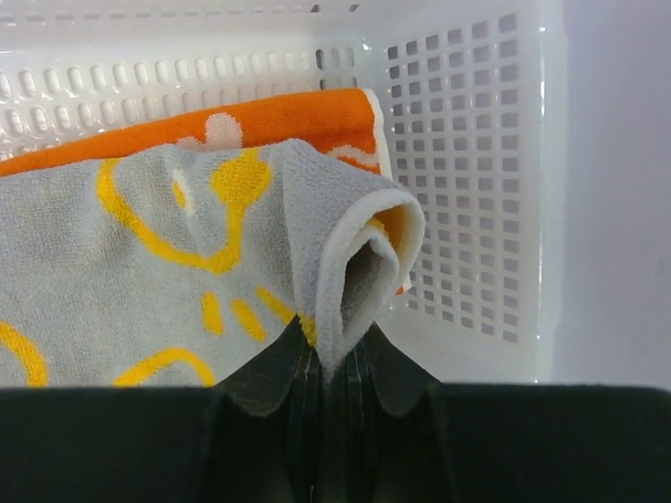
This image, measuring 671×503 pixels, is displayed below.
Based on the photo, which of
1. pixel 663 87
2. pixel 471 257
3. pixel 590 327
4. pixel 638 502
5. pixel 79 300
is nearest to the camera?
pixel 638 502

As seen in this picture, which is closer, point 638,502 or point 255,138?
point 638,502

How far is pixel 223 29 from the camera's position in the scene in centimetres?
21.4

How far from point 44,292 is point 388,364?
157 mm

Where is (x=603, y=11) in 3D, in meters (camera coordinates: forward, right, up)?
(0.172, 0.107, 0.096)

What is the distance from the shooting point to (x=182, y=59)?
0.690 ft

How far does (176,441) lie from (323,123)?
207 mm

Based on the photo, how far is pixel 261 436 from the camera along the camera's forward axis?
43mm

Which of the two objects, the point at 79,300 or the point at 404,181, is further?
the point at 404,181

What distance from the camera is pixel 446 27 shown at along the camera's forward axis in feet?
0.699

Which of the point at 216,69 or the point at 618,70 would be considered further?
the point at 216,69

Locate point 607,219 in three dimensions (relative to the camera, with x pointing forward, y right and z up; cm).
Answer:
(18.9, 11.9, 1.4)

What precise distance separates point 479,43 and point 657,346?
15.4 cm

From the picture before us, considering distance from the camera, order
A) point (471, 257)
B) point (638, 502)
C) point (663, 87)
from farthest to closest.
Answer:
point (471, 257) → point (663, 87) → point (638, 502)

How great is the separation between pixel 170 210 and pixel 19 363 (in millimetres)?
87

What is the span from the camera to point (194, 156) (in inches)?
7.35

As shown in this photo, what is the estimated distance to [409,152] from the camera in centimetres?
24.9

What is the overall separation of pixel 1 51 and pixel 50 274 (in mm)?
96

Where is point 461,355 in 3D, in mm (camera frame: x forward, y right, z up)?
(255, 74, -61)

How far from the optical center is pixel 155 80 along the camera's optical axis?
20.7 centimetres

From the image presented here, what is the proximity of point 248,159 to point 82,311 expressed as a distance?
9.6cm

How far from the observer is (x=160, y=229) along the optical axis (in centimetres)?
18.6

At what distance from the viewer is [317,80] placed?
0.792 feet
